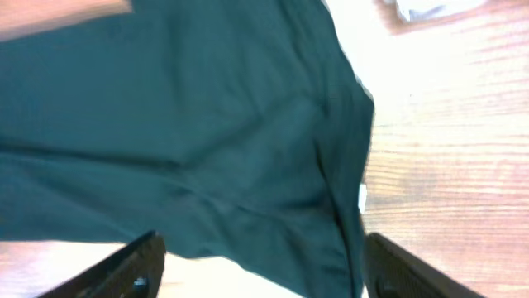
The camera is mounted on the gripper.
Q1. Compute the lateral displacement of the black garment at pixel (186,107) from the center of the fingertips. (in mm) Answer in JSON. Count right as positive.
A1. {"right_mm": -91}

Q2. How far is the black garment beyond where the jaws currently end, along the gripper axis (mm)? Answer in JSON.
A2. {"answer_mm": 234}

